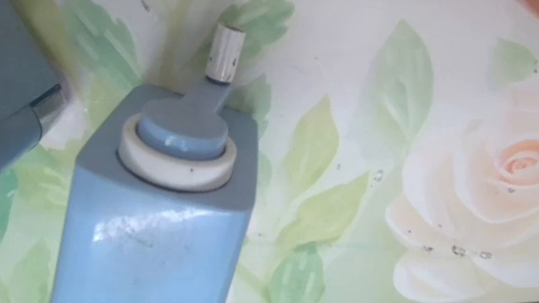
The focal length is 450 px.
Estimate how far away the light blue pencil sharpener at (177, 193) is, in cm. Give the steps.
Real size ≈ 5.0 cm
Edges: (73, 175), (252, 207)
Size in pixels = sqrt((252 - 73)^2 + (207 - 175)^2) = 182 px
Distance from the camera = focal length * real size / size in pixels = 450 * 5.0 / 182 = 12.4 cm
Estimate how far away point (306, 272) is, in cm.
23.1
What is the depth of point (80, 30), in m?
0.18
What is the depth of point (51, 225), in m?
0.21
